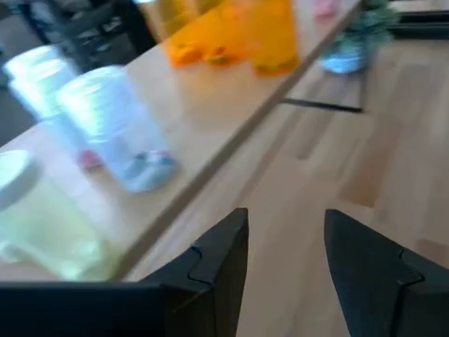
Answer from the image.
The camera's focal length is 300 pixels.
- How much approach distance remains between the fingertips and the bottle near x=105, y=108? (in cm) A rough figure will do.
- ~4 centimeters
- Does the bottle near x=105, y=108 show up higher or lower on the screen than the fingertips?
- higher
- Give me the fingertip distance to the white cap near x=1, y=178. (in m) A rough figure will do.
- ~0.11 meters
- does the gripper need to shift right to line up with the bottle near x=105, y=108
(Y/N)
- N
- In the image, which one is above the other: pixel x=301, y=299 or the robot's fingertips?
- the robot's fingertips
